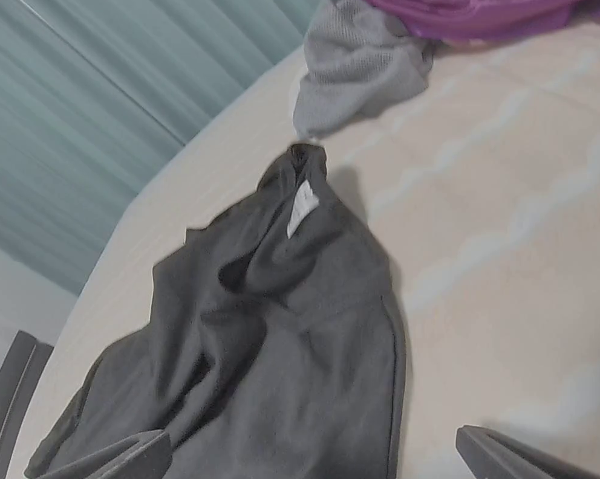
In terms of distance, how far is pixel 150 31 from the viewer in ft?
4.02

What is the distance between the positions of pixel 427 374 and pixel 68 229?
2355 mm

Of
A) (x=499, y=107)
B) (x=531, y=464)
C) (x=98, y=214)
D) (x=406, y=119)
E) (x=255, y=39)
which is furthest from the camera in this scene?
(x=98, y=214)

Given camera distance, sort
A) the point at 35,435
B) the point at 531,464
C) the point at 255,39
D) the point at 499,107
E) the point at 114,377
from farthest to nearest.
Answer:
the point at 255,39, the point at 35,435, the point at 114,377, the point at 499,107, the point at 531,464

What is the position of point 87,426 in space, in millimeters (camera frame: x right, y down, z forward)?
(-240, 200, 269)

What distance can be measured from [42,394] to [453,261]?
35.95 inches

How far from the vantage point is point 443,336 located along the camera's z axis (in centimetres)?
12.1

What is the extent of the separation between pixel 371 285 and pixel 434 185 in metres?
0.08

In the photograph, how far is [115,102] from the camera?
55.18 inches

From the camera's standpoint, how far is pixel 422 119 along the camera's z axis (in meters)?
0.23

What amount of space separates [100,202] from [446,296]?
2078 millimetres

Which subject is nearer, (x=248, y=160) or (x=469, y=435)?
(x=469, y=435)

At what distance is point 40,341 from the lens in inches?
70.50

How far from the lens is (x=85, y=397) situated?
0.32m

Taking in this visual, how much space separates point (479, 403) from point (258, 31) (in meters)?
1.57

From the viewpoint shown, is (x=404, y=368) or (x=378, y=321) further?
(x=378, y=321)

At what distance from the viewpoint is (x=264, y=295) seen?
19.8 centimetres

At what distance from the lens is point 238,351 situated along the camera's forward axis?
18.0cm

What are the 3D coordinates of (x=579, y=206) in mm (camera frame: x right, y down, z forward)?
(125, -19, 112)

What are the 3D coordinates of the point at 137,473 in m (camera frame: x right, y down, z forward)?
(-0.044, 0.061, 0.063)

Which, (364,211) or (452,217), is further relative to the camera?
(364,211)

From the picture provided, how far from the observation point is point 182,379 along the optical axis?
0.19 meters

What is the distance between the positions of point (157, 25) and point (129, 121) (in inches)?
19.64
